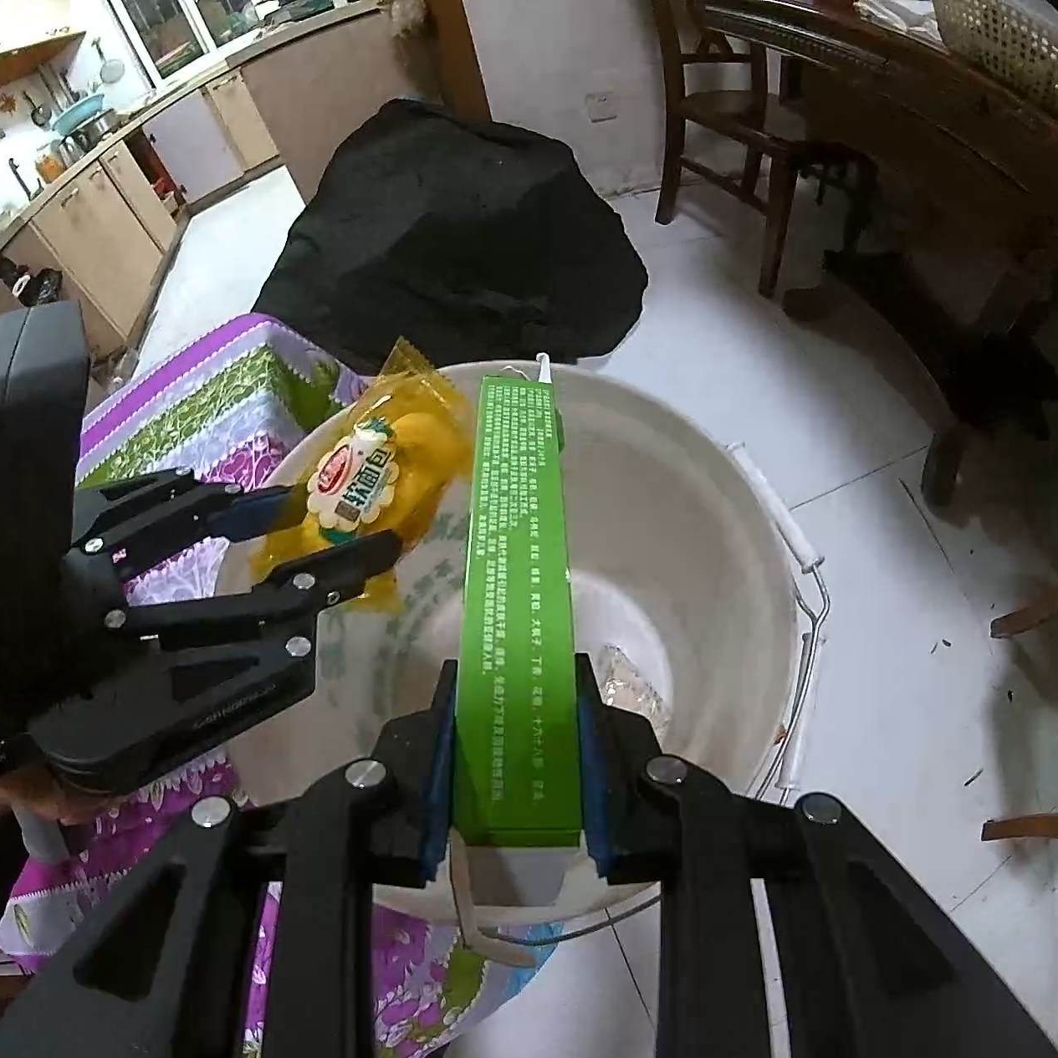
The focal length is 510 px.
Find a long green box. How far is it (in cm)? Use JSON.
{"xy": [518, 586], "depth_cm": 11.6}
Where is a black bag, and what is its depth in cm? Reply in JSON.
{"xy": [455, 227], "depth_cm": 85.2}
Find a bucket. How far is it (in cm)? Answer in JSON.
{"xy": [723, 519], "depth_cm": 20.7}
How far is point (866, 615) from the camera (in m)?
0.674
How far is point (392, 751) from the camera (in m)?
0.087
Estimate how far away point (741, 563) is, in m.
0.201
